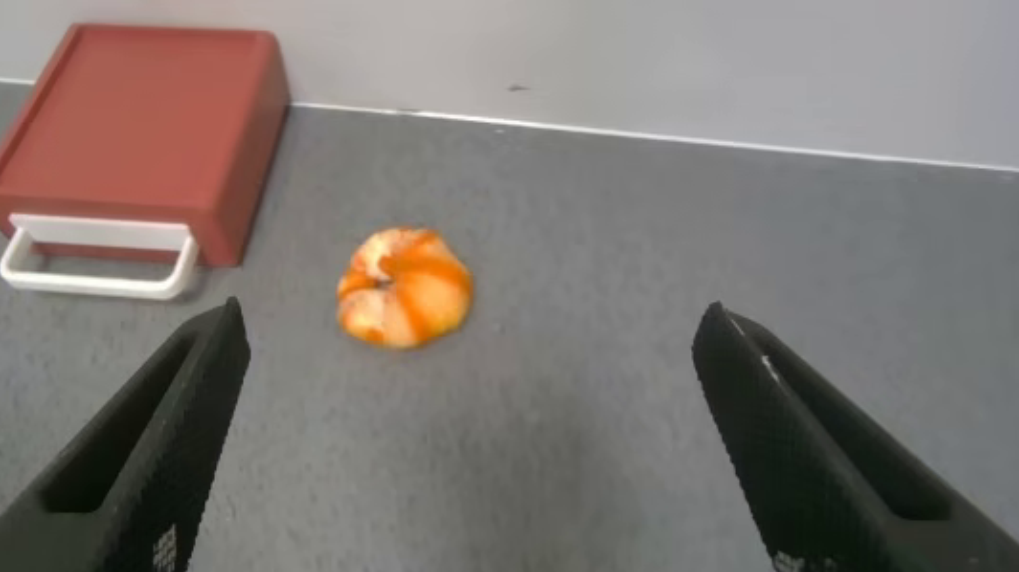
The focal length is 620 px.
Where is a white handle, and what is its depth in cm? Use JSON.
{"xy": [41, 228], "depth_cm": 49.7}
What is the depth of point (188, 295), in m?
0.520
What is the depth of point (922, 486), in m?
0.080
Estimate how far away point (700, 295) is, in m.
0.507
